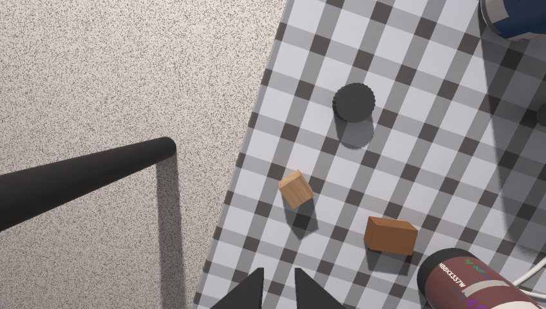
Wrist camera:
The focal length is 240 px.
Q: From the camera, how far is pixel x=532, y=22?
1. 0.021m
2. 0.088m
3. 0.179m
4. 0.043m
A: 3
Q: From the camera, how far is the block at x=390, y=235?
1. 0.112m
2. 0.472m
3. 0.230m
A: 3
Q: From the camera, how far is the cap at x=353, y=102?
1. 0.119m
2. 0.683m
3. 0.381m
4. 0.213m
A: 4
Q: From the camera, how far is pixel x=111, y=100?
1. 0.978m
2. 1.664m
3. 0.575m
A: 1
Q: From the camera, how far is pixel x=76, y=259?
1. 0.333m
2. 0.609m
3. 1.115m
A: 3
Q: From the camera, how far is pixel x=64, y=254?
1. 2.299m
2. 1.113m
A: 2
